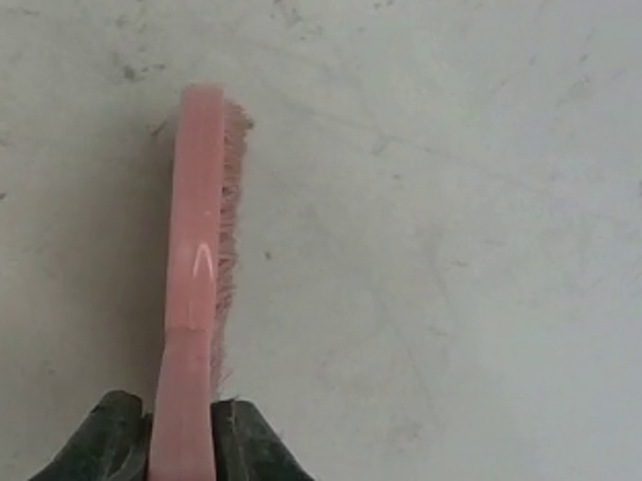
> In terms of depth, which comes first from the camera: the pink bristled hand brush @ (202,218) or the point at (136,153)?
pink bristled hand brush @ (202,218)
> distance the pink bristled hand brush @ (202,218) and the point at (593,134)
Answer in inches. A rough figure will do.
9
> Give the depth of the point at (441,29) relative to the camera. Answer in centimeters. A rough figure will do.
31
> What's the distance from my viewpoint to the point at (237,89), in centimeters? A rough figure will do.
28
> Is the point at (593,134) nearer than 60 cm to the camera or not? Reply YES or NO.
YES
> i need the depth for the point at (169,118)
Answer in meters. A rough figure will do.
0.26
